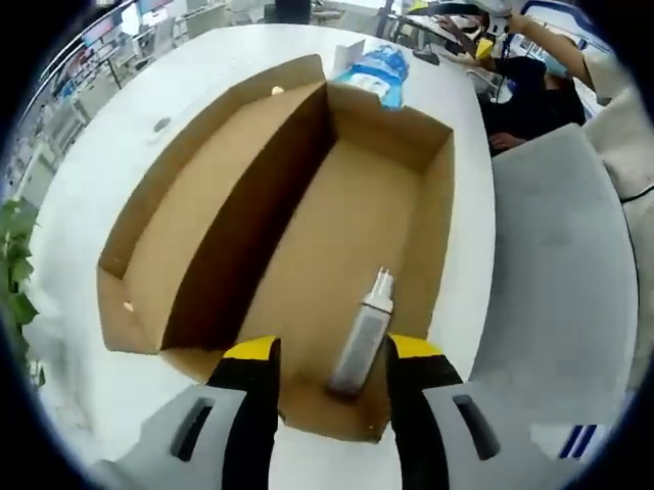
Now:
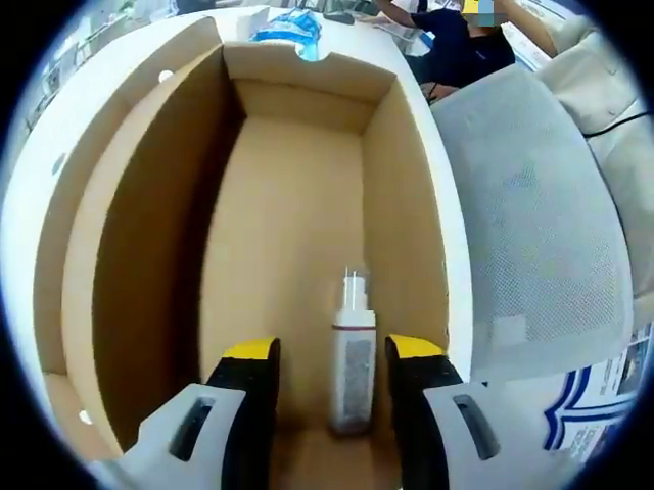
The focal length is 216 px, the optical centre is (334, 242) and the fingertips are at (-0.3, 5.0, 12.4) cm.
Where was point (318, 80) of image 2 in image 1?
[393, 124]
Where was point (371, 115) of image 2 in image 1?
[430, 160]
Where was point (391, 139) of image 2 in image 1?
[437, 184]
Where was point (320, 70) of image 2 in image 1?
[396, 118]
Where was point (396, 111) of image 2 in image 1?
[445, 162]
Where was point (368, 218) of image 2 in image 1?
[409, 239]
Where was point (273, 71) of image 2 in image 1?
[361, 110]
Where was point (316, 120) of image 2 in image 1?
[388, 155]
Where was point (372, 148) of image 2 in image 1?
[425, 187]
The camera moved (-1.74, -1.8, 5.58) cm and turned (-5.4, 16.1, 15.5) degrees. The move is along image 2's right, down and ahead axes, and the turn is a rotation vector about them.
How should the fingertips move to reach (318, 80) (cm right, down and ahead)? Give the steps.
In image 1: (393, 124)
Lens distortion: too large to triangulate
Depth by eye ≈ 14.6 cm
Right of the camera ≈ -1.4 cm
Down from the camera ≈ -14.0 cm
Offset = (right, down, depth) − fingertips = (-1.4, -14.0, 14.6) − (-0.3, 5.0, 12.4) = (-1.1, -19.0, 2.2) cm
Between the fingers? no
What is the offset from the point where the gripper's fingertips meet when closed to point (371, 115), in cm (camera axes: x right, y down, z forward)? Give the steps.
In image 1: (430, 160)
Lens distortion: too large to triangulate
Depth by eye ≈ 18.6 cm
Right of the camera ≈ 3.6 cm
Down from the camera ≈ -12.6 cm
Offset = (right, down, depth) − fingertips = (3.6, -12.6, 18.6) − (-0.3, 5.0, 12.4) = (3.9, -17.6, 6.2) cm
Between the fingers? no
